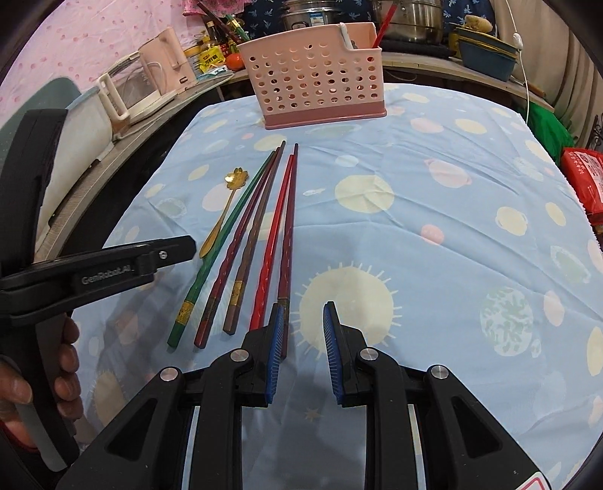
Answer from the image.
Operator: What depth would a depth sensor at the camera report for the spot at pixel (343, 258)? Use inches. Digits only.
Robot: 7
Operator: How far away from the viewer does the spot at pixel (167, 79) sit? Use inches. Digits only.
Robot: 19
Operator: Which has more distance from the camera: the spot at pixel (158, 95) or the spot at pixel (252, 175)?
Robot: spot at pixel (158, 95)
